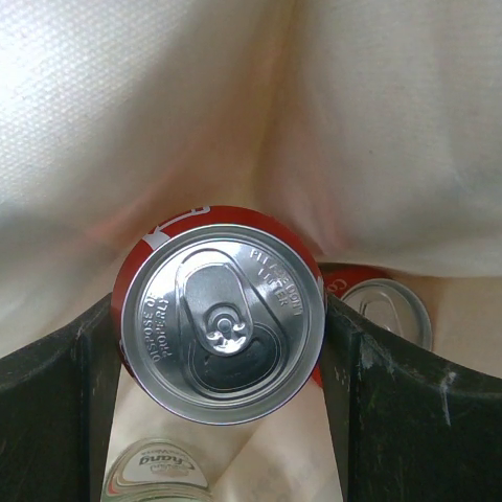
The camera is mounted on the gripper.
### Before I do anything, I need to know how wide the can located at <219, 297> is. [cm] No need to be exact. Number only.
6

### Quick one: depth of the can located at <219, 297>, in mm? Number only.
108

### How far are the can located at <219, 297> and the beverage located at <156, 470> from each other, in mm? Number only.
150

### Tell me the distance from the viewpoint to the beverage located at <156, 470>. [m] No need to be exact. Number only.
0.21

